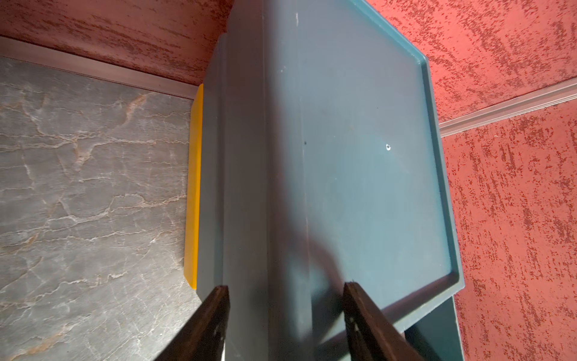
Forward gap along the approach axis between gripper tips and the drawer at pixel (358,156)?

0.053 meters

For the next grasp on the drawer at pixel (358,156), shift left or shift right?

right

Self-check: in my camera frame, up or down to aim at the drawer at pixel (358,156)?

up

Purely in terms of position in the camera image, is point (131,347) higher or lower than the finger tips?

lower

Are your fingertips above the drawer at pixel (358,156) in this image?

no

